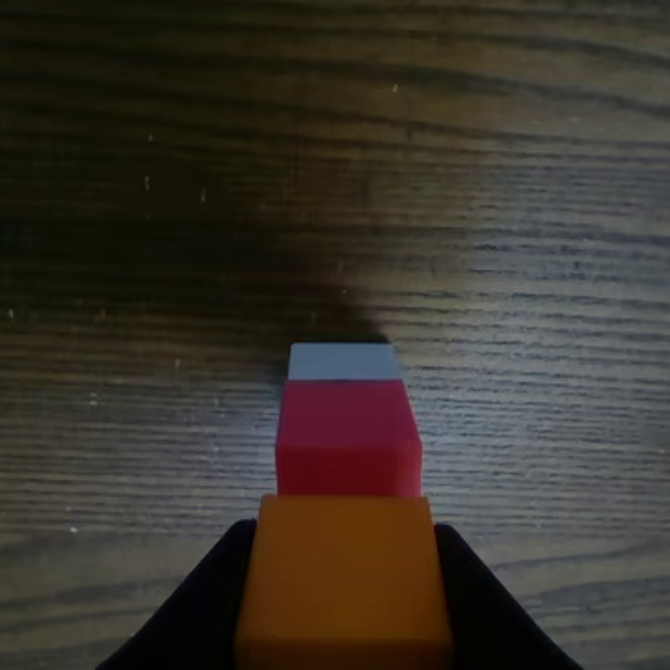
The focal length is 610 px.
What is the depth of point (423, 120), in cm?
13.6
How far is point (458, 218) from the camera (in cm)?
14.4
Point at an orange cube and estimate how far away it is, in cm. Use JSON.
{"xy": [345, 602], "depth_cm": 7.7}
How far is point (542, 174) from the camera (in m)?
0.141
